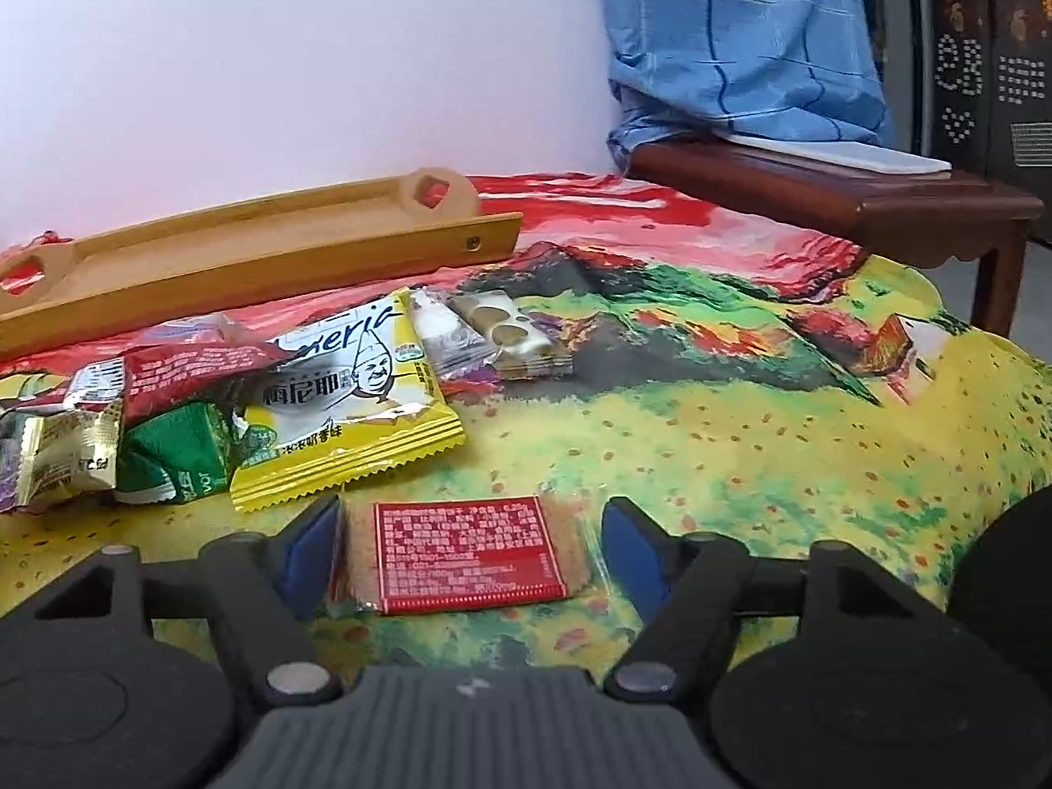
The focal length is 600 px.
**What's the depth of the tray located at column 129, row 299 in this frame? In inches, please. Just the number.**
11

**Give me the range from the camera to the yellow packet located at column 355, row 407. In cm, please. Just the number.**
19

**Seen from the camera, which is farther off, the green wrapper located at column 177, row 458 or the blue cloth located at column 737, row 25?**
blue cloth

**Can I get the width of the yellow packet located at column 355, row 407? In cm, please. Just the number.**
7

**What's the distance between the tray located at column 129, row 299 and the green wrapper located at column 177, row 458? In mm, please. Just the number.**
161

